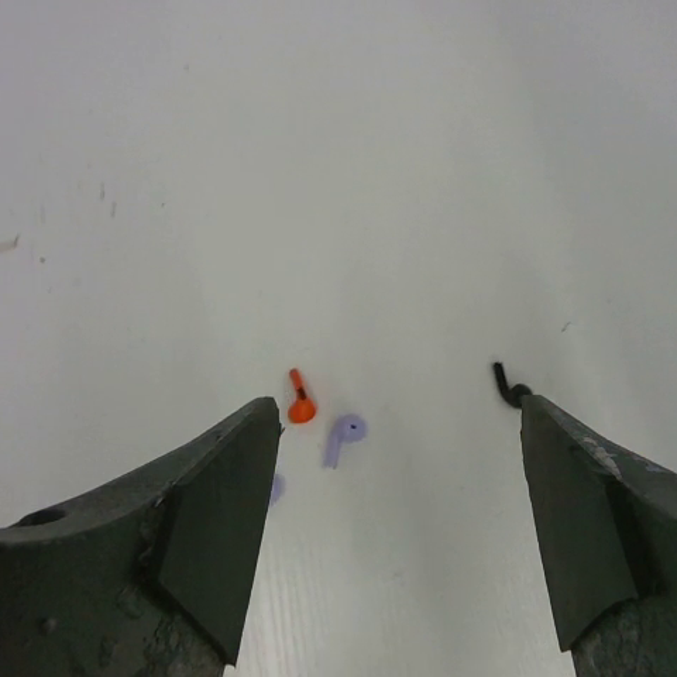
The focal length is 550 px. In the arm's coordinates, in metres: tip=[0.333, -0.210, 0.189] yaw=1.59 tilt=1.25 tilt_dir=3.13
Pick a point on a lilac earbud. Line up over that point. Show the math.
Lilac earbud: pixel (349, 429)
Spot straight below the gripper: (380, 483)
Offset right in the picture ≈ -0.017 m
Offset up in the picture ≈ 0.027 m
Picture right, in the arm's axes = (cos(yaw), sin(yaw)) = (cos(1.59), sin(1.59)) = (-0.019, 1.000)
Picture up, in the arm's axes = (-sin(yaw), cos(yaw)) = (-1.000, -0.019)
Move = offset right × picture right + offset up × picture up = -0.017 × (-0.019, 1.000) + 0.027 × (-1.000, -0.019) = (-0.027, -0.018) m
New position = tip + move = (0.333, -0.210) + (-0.027, -0.018) = (0.306, -0.228) m
Distance to move = √((-0.027)² + (-0.018)²) = 0.032 m
Lined up to begin with (within 0.02 m)? 0.032 ≥ 0.02, so no
